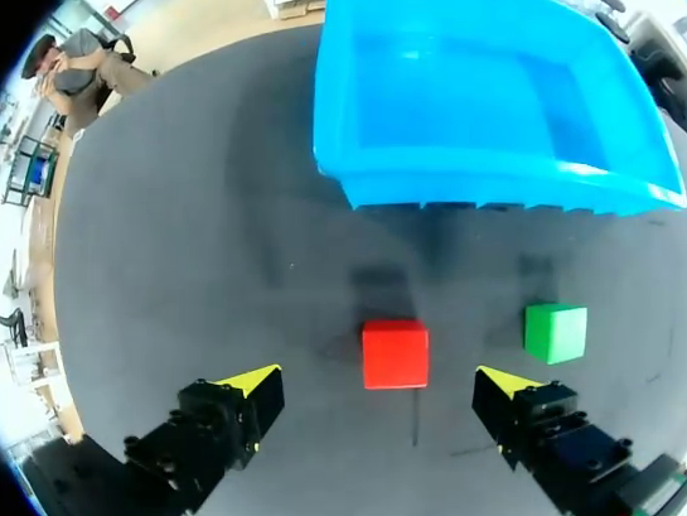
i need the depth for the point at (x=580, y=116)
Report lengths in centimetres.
That's 12.9 cm.
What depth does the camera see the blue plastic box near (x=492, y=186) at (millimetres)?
Roughly 101 mm from the viewpoint.
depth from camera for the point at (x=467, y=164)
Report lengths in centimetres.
Around 7.4 cm.
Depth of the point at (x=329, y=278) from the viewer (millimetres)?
Looks like 147 mm.
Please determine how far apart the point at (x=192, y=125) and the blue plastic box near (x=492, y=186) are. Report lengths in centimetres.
approx 22.1 cm
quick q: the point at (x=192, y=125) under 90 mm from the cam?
No.
